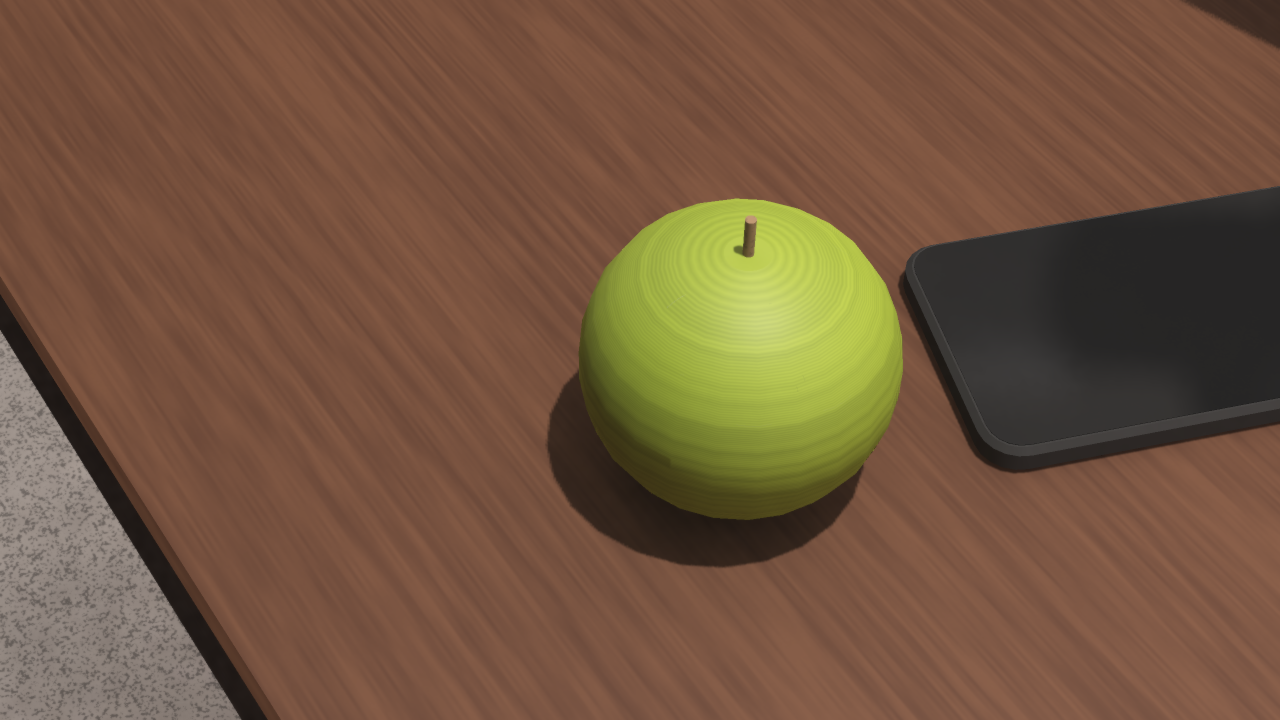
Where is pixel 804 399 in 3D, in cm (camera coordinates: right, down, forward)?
(3.5, 0.8, 45.5)

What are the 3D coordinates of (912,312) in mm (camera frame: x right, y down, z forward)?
(68, -12, 545)

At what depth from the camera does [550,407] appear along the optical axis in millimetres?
522

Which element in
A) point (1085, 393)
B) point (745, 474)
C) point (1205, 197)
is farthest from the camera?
point (1205, 197)

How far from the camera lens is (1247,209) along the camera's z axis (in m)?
0.560

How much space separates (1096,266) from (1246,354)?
0.044 m

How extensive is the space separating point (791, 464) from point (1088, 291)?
4.63 inches

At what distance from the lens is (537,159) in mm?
579

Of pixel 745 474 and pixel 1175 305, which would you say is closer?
pixel 745 474

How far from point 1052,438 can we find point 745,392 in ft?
0.305

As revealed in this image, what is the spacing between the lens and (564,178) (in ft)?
1.886

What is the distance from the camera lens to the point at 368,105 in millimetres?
593

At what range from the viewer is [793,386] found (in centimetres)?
45.4

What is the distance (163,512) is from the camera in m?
0.498

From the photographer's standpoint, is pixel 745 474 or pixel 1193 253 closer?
pixel 745 474

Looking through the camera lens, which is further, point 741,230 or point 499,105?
point 499,105

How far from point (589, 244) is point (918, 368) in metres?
0.091

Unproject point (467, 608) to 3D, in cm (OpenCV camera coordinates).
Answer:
(-3.8, 5.5, 48.2)

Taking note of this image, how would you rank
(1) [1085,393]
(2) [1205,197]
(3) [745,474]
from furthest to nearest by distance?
1. (2) [1205,197]
2. (1) [1085,393]
3. (3) [745,474]

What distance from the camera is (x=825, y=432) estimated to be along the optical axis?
460 mm

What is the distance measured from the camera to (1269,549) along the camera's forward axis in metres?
0.497

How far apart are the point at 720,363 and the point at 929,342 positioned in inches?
3.87

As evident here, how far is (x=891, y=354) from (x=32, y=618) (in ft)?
2.788
